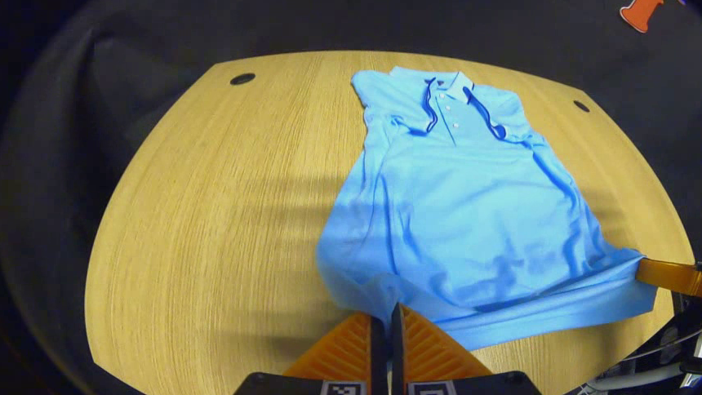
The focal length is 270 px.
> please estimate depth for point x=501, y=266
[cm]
21.6 cm.
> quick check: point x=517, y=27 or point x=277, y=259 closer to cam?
Point x=277, y=259.
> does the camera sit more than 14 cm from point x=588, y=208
Yes.
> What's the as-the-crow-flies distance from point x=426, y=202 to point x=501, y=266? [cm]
11.0 cm.
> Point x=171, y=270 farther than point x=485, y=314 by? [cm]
4.8 cm.
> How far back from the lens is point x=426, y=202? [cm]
26.8 cm.
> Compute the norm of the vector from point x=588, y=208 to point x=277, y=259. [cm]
39.3 cm.
